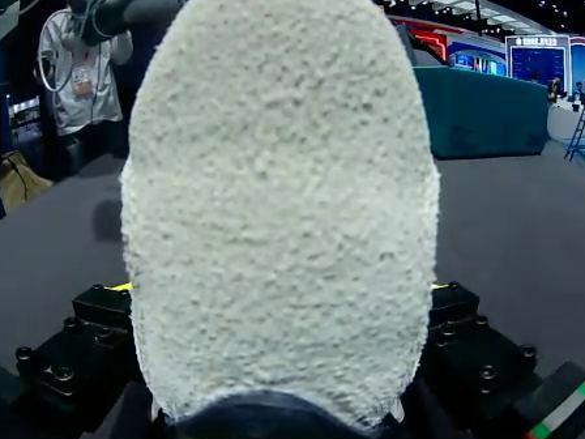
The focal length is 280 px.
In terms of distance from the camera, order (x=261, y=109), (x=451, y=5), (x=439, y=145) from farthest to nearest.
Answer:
(x=451, y=5) → (x=439, y=145) → (x=261, y=109)

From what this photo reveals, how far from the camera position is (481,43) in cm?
481.5

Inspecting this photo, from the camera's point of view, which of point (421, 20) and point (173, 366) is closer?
point (173, 366)

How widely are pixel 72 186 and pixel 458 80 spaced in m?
0.593

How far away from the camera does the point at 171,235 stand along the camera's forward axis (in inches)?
1.88

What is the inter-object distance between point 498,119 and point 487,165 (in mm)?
92

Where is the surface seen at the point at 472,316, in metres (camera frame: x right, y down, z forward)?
(0.057, 0.033, 0.071)

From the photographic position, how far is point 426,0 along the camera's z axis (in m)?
4.867

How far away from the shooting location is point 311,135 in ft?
0.149

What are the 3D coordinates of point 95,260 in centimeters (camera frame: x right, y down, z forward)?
(-14.8, 3.8, 17.2)

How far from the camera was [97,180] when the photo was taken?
13.07 inches

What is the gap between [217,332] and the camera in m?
0.047

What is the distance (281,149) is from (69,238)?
0.254m

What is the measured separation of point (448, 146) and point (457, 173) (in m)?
0.067

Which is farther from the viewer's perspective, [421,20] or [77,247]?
[421,20]

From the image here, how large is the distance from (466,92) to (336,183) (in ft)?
1.361

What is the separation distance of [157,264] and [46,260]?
212 millimetres

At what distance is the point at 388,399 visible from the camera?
0.052 meters

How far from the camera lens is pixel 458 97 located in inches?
12.87

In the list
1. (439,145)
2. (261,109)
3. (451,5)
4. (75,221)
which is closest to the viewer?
(261,109)

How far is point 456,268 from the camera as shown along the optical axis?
162mm

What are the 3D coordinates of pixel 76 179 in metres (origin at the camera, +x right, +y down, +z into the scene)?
(-0.342, -0.049, 0.339)

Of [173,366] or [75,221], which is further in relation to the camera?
[75,221]
